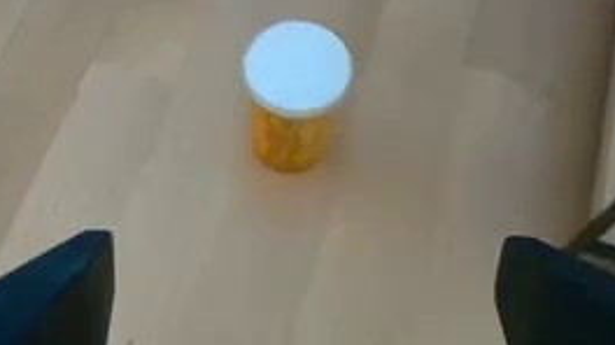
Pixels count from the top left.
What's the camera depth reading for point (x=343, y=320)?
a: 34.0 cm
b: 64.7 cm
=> a
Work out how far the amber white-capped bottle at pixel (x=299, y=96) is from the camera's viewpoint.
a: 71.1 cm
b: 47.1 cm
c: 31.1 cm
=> c
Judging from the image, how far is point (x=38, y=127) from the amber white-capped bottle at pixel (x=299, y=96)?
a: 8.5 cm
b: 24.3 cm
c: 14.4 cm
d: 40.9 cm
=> c
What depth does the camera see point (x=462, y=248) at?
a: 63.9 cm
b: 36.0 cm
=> b
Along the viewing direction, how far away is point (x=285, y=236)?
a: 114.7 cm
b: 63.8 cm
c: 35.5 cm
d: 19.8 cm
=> c
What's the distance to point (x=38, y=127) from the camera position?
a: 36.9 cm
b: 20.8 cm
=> a
